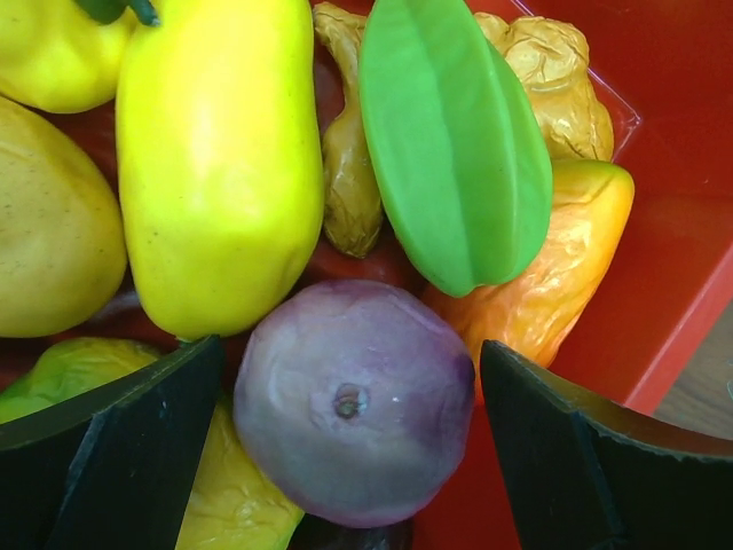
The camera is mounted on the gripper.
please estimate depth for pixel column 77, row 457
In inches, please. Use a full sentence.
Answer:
Seen from the camera, pixel column 77, row 457 lies at a depth of 2.9 in.
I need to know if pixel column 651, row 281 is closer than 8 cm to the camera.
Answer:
no
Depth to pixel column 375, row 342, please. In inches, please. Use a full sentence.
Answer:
In camera coordinates, pixel column 375, row 342 has a depth of 4.9 in.
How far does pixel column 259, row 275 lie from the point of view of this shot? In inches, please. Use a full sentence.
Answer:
Pixel column 259, row 275 has a depth from the camera of 5.4 in.
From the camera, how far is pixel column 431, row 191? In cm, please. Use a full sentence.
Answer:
The distance between the lens and pixel column 431, row 191 is 12.4 cm.
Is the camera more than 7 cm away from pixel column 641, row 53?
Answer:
yes
